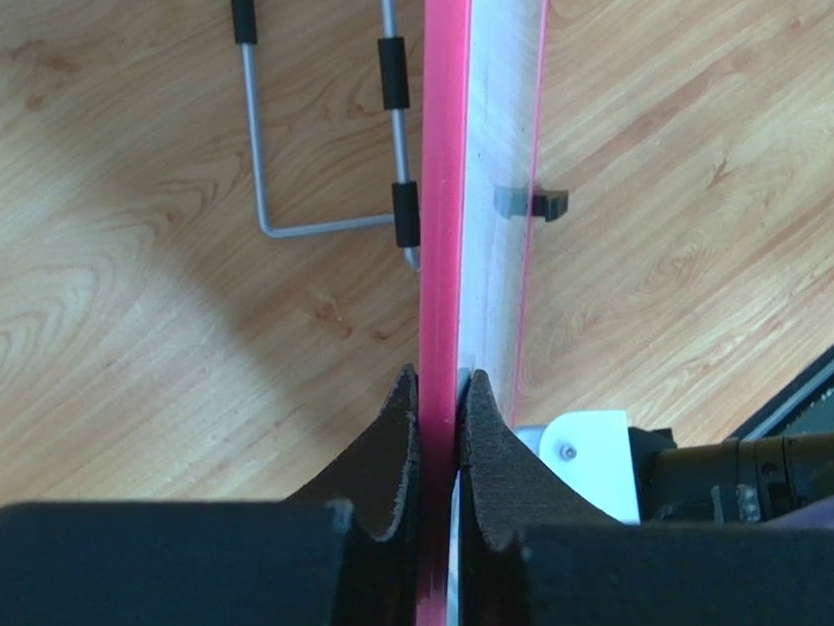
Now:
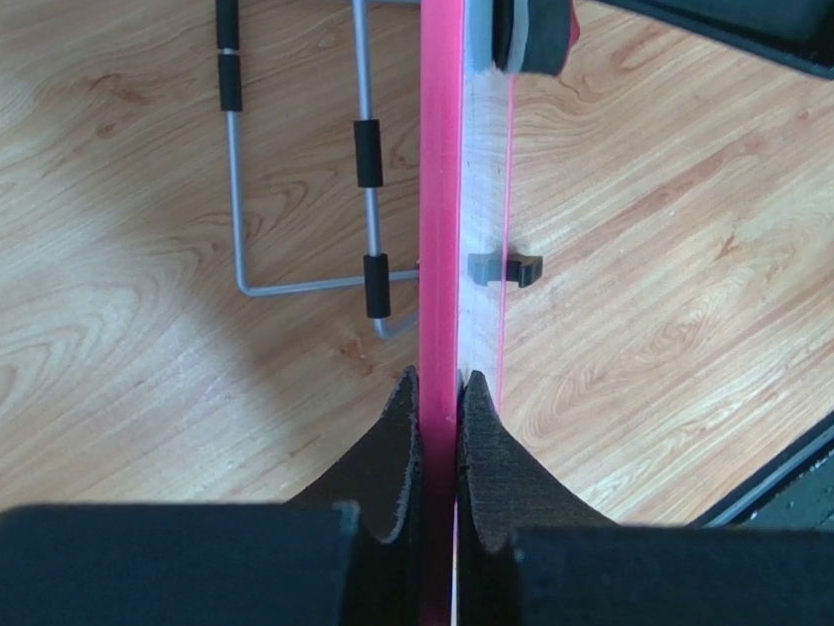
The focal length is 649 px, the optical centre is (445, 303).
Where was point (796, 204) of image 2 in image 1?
[792, 122]
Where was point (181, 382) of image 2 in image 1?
[153, 360]
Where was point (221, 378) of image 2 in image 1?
[194, 352]
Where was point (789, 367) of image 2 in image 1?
[794, 294]
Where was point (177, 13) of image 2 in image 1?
out of view
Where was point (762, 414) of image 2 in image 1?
[768, 345]
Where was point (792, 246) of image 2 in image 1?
[790, 167]
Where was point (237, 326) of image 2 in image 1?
[204, 298]
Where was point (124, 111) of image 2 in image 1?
[53, 80]
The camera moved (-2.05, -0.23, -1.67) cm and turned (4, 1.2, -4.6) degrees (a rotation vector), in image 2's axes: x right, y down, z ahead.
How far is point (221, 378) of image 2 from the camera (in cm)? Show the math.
Match in image 1: (194, 352)
Lens distortion: small
Corrected for the turn = (194, 352) rotated by (-4, -1.2, 4.6) degrees = (171, 377)
Parallax in x = 171 - 221 = -50 px
Pixels from centre = 171 - 445 = -274 px
Depth = (focal length · move right - pixels from centre · move ahead) / parallax = (649 · (-2.05) - (-274) · (-1.67)) / (-50) = (-1330.45 - 457.58) / (-50) = -1788.03 / (-50) = 35.8 cm
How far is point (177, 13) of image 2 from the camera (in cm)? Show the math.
Match in image 1: out of view, so can't triangulate
Depth by eye ≈ 30.5 cm
